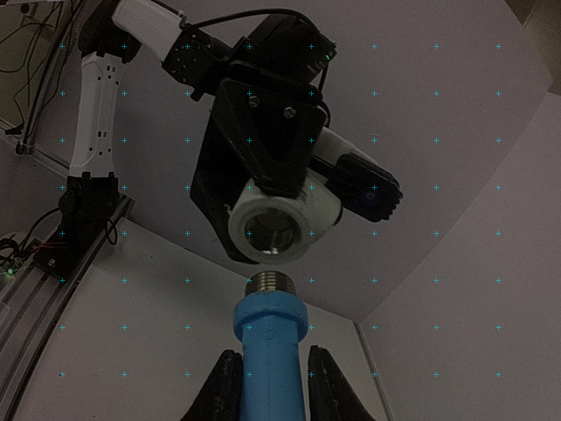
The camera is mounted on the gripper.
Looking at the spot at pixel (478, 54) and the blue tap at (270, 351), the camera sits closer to the blue tap at (270, 351).
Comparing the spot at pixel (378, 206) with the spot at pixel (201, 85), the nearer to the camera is the spot at pixel (378, 206).
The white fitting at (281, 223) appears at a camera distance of 13.5 cm.
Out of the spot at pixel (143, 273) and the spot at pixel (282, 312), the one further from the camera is the spot at pixel (143, 273).
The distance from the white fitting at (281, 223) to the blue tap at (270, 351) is 6.3 cm.
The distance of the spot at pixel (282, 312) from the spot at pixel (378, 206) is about 14.1 cm.
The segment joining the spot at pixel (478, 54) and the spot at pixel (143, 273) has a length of 89.9 cm.
